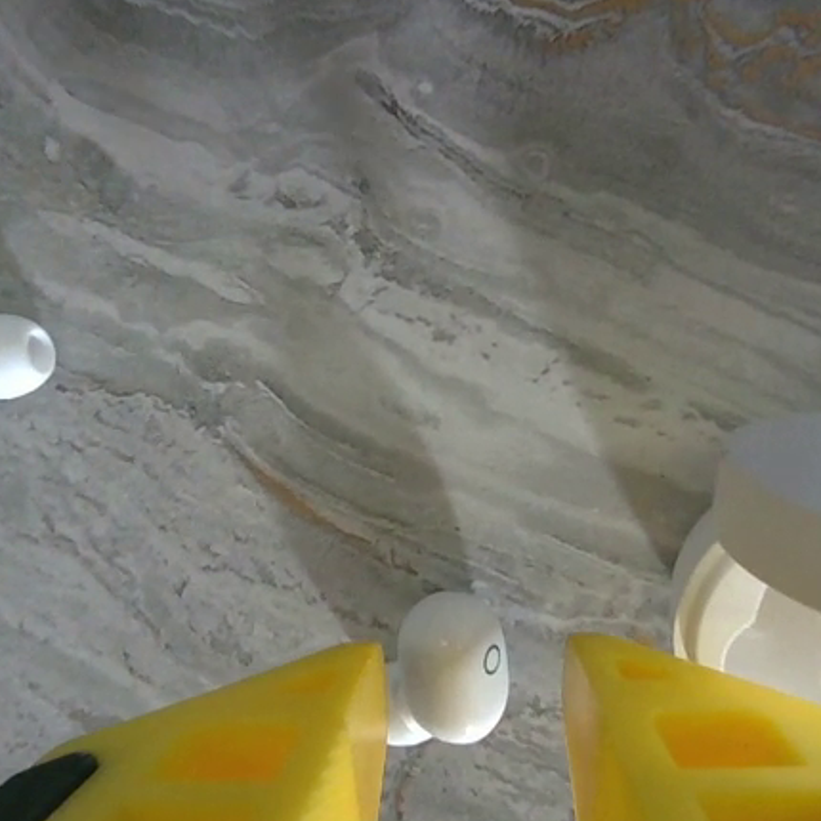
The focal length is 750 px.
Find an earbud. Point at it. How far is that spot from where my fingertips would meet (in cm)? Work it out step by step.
Where the fingertips would meet: at (476, 674), depth ≈ 9.3 cm
Earbud: at (451, 667), depth ≈ 10.7 cm
Forward = object depth - fingertip depth = 10.7 - 9.3 = 1.4 cm
Right of the fingertips ≈ -0.3 cm
Down from the fingertips ≈ 0.4 cm
Total distance = √(forward² + right² + down²) = √(1.4² + (-0.3)² + 0.4²) = 1.5 cm
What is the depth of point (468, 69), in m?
0.095
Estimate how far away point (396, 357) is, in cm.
10.5
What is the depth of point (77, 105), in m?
0.101
